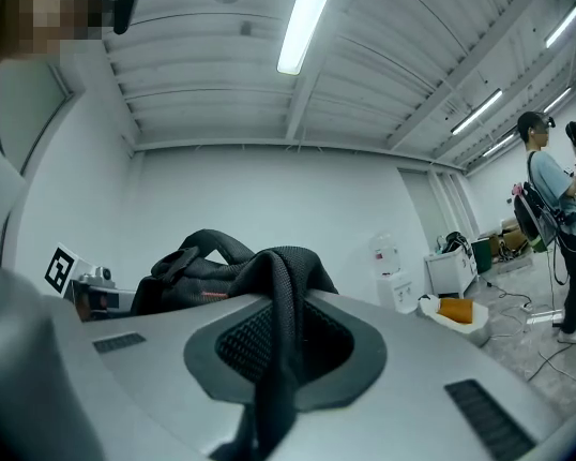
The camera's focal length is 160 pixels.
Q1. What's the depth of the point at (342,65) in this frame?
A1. 3.6 ft.

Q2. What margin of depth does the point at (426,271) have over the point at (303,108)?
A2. 2.2 ft.

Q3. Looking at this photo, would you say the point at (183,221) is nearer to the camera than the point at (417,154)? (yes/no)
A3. Yes.

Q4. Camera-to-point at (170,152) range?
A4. 5.4 ft.

